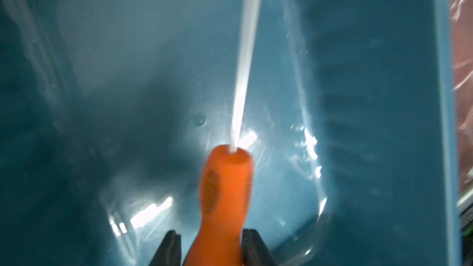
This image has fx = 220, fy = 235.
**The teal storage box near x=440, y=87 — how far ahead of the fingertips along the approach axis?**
1.2 centimeters

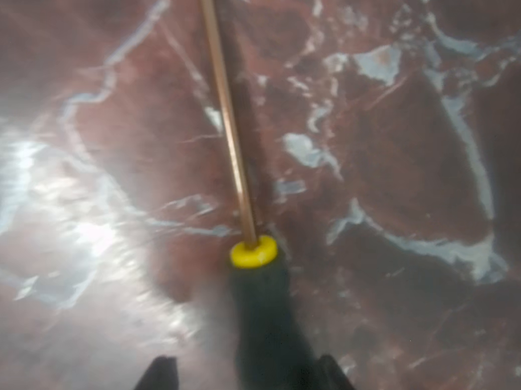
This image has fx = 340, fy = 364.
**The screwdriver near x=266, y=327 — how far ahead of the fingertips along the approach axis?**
2.1 centimeters

